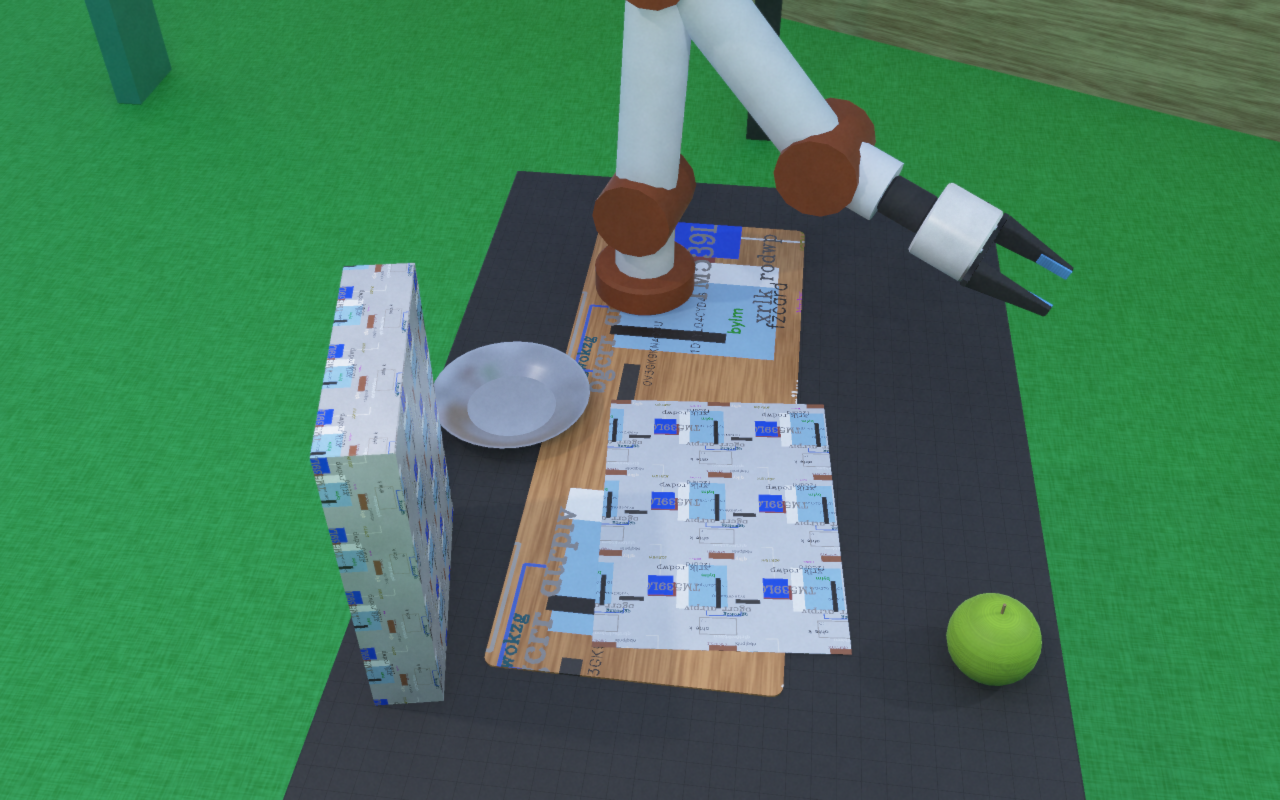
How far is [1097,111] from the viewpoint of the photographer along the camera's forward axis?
350.1 cm

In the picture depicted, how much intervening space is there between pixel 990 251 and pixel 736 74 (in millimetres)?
433

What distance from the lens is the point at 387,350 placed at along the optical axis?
2.716ft

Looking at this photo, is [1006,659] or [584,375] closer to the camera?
[1006,659]

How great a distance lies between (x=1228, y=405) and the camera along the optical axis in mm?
2571

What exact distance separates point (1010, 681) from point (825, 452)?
29.3 centimetres

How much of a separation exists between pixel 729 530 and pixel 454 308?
1.857m

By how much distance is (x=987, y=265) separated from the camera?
114.3cm

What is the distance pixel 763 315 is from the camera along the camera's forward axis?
1.293 meters

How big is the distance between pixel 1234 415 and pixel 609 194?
1.875m

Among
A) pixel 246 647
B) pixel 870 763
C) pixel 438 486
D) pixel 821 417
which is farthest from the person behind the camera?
pixel 246 647

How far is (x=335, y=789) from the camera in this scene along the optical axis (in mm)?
884

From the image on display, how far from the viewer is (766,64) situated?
1108 mm

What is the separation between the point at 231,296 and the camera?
2.856m

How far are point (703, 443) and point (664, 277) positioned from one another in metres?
0.223

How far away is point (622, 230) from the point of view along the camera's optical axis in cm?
123.2

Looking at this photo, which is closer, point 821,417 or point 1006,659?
point 1006,659

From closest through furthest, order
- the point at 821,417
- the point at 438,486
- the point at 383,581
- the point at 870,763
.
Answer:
the point at 383,581 → the point at 870,763 → the point at 438,486 → the point at 821,417

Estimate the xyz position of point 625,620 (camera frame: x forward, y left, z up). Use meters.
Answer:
(0.995, 0.012, -0.182)

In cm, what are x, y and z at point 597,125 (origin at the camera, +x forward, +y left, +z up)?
(344.5, 12.2, 78.6)

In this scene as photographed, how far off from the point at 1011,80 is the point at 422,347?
3.148 m

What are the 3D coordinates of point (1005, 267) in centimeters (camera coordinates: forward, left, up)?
(293.8, -89.2, 32.4)

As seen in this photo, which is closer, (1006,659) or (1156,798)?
(1006,659)
